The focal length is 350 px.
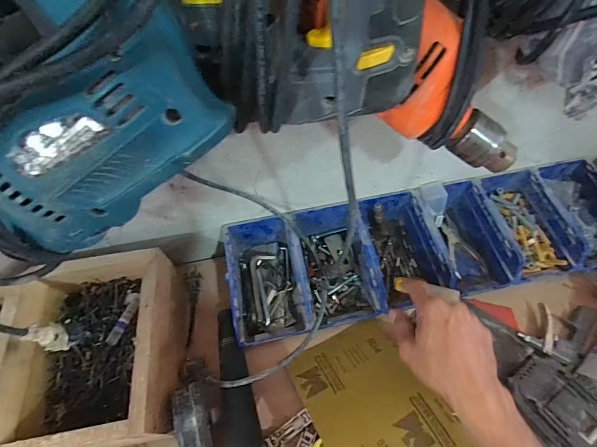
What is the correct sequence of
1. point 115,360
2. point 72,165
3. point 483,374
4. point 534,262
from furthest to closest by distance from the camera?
point 534,262 → point 115,360 → point 483,374 → point 72,165

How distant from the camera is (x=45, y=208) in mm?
217

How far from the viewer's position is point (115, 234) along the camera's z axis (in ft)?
1.601

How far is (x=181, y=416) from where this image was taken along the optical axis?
388 millimetres

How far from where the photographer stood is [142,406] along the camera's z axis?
0.376 m

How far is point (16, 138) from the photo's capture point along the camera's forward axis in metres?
0.193

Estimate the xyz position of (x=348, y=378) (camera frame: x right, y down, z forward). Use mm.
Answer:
(65, 198, 443)

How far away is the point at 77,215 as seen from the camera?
22.5cm

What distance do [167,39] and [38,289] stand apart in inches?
17.36

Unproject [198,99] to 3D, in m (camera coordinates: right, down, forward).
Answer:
(-0.053, -0.067, 0.193)

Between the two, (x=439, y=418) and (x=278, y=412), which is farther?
(x=278, y=412)

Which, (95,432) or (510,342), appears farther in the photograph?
(510,342)

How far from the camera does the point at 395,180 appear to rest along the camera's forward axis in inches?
20.27

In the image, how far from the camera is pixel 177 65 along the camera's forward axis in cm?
18.3

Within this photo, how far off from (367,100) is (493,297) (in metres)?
0.439

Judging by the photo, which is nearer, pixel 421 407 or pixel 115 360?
pixel 421 407

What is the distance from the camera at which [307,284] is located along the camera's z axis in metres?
0.468

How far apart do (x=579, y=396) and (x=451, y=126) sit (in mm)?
363

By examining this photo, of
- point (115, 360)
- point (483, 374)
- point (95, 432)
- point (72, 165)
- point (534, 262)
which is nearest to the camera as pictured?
point (72, 165)

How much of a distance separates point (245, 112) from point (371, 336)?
1.214 ft

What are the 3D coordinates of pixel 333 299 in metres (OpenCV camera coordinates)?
(0.053, 0.113, 0.514)

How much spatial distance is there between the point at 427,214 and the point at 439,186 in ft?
0.163

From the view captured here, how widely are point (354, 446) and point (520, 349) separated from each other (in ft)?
0.882
